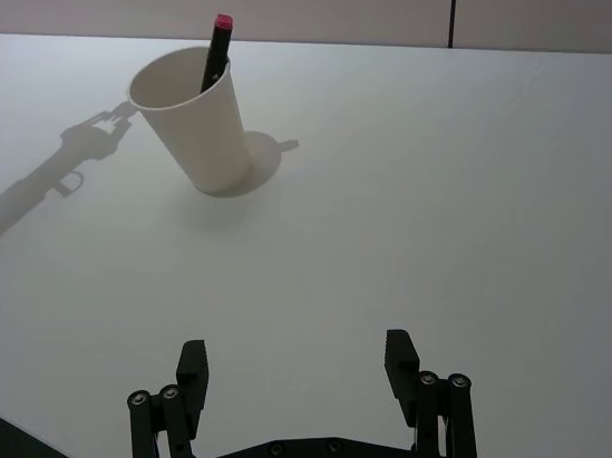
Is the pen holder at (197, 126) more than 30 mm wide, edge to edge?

Yes.

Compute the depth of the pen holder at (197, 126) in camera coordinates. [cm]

35.4

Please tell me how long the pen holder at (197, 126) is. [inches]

5.1

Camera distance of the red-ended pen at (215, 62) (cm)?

35.7

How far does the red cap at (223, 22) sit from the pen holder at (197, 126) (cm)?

8.2

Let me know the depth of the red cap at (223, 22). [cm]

33.8

